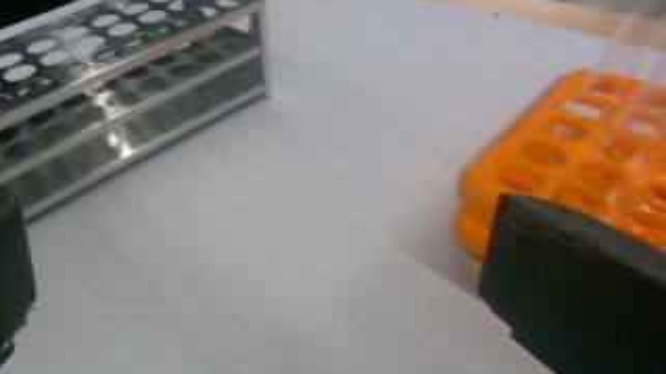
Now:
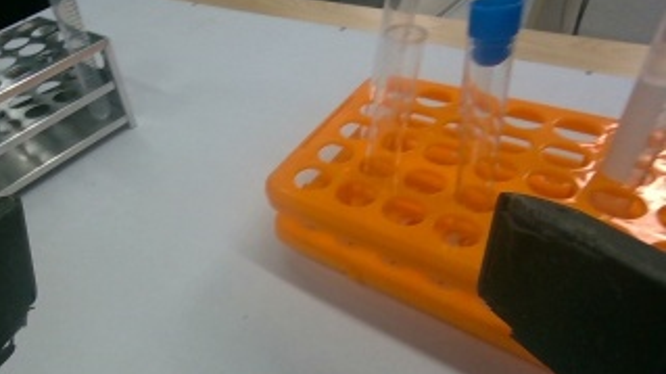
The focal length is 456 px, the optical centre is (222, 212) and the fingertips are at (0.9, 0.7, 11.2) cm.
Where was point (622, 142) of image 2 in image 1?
out of view
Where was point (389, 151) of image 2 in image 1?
[613, 159]
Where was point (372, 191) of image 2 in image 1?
[599, 200]
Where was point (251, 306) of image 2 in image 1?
[418, 306]
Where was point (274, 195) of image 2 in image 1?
[466, 187]
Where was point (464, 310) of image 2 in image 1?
out of view
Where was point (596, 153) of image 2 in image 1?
out of view
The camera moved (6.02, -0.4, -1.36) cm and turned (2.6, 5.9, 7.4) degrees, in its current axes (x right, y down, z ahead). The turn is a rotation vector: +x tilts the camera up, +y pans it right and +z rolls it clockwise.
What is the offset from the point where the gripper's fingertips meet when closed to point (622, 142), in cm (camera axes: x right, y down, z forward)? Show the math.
Same point in image 1: out of view, so can't triangulate
Estimated depth ≈ 18.1 cm
Right of the camera = (x - centre x) × depth / focal length = (622 - 222) × 18.1 / 456 = 15.9 cm
Down from the camera = (y - centre y) × depth / focal length = (142 - 212) × 18.1 / 456 = -2.8 cm
Offset = (right, down, depth) - fingertips = (15.9, -2.8, 18.1) - (0.9, 0.7, 11.2) = (15.0, -3.5, 6.9) cm
Between the fingers? no
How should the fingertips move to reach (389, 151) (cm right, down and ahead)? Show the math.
Same point in image 1: (613, 159)
Lens distortion: small
Corrected for the turn = (613, 159) rotated by (-2.6, -5.9, -7.4) degrees = (528, 140)
Parallax in x = 528 - 389 = 139 px
Pixels from centre = 528 - 222 = 306 px
Depth = (focal length × move right - pixels from centre × move ahead) / parallax = (456 × 6.02 - 306 × (-1.36)) / 139 = (2745.12 - (-416.16)) / 139 = 3161.28 / 139 = 22.7 cm
Right of the camera = (x - centre x) × depth / focal length = (389 - 222) × 22.7 / 456 = 8.3 cm
Down from the camera = (y - centre y) × depth / focal length = (151 - 212) × 22.7 / 456 = -3.0 cm
Offset = (right, down, depth) - fingertips = (8.3, -3.0, 22.7) - (0.9, 0.7, 11.2) = (7.4, -3.7, 11.5) cm
Between the fingers? no
